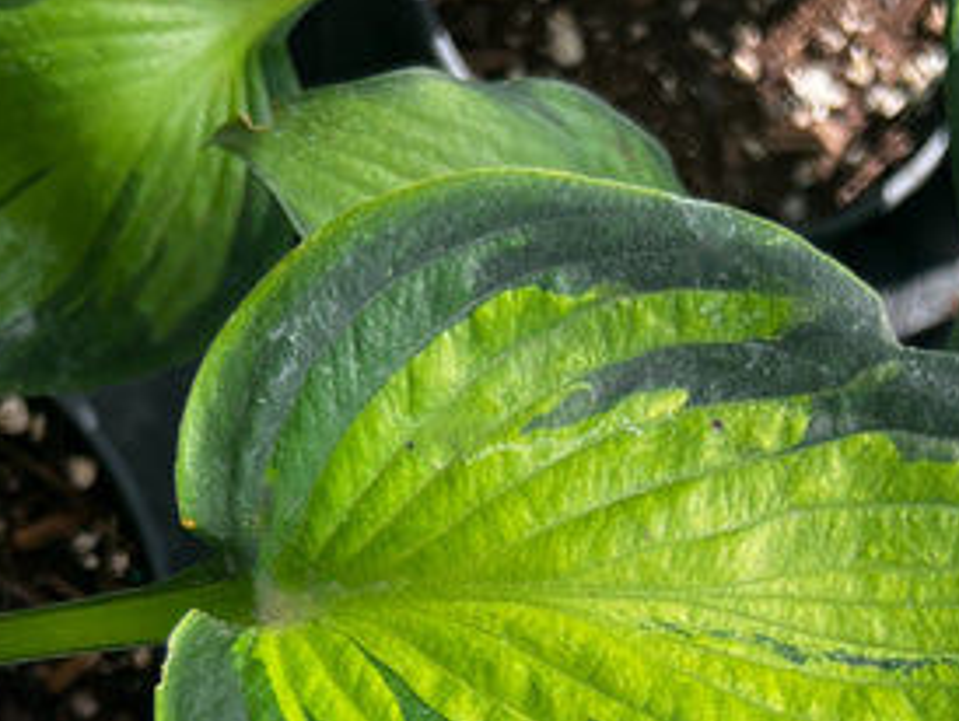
If I'm looking through this camera, how far away is the pot rim at (820, 225)? No need to be exact. Say it as you would aloud.
forty-nine centimetres
Tell me the distance from the viewpoint to the variegated hosta leaf at (677, 593). No need to be exact. Say it as you would aloud.
thirty-three centimetres
Does the point at (320, 285) lie farther from the camera than the point at (561, 117)? Write 1 for yes and 0 for no.
0
Checking: how far is the point at (747, 666) from my camera right now? No need to be exact. Say it as you would aloud.
thirty-three centimetres
The variegated hosta leaf at (677, 593) from the pot rim at (820, 225), distance? No need to be exact. Say it as you would aloud.
eighteen centimetres
What is the depth value of the point at (946, 418)? No need to be exact. Say it as you would aloud.
thirty-three centimetres
How far is the point at (320, 285) away from the point at (946, 418)? No need to be exact. Say it as you would aloud.
eight centimetres
